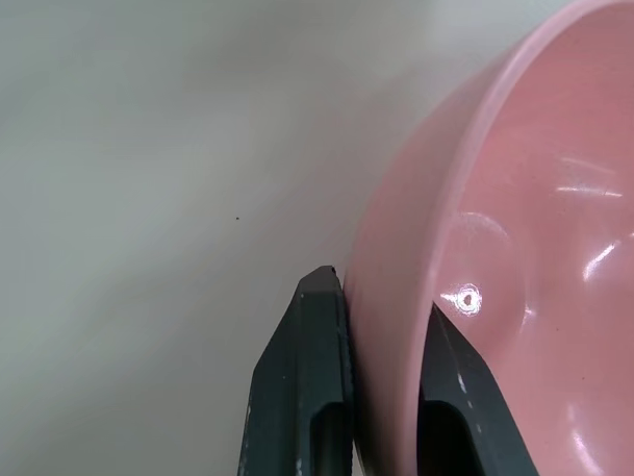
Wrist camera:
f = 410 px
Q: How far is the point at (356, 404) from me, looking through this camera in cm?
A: around 6.7 cm
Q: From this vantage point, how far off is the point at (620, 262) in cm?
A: around 13.8 cm
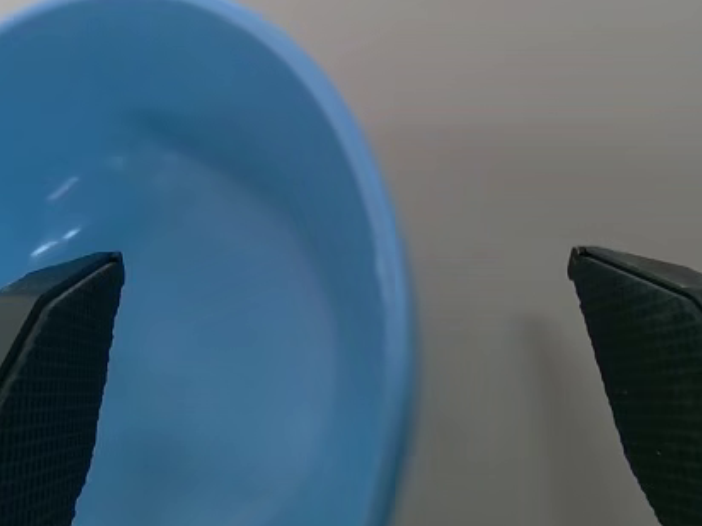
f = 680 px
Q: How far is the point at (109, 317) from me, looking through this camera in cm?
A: around 9.6 cm
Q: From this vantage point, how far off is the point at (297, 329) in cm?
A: around 12.9 cm
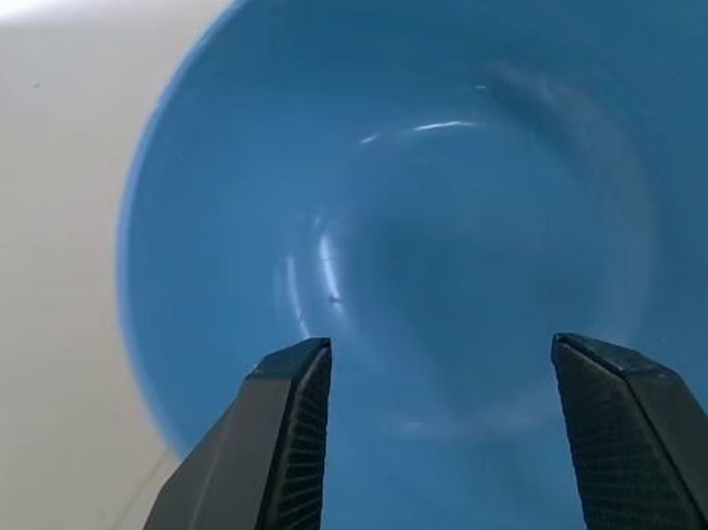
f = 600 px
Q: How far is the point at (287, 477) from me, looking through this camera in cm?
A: around 6.5 cm
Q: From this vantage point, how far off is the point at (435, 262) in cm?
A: around 16.0 cm
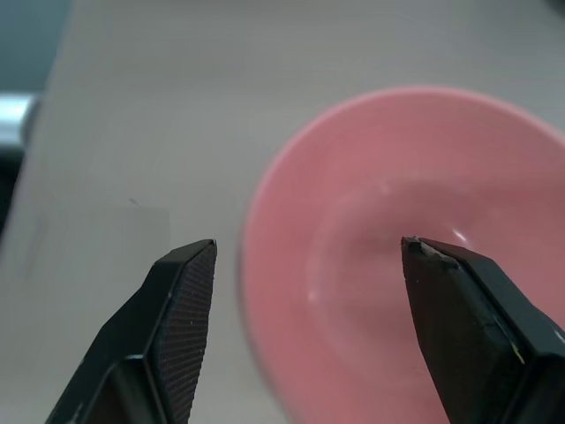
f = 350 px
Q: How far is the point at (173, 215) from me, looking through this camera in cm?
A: around 16.9 cm
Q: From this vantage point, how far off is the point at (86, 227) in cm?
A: around 16.8 cm
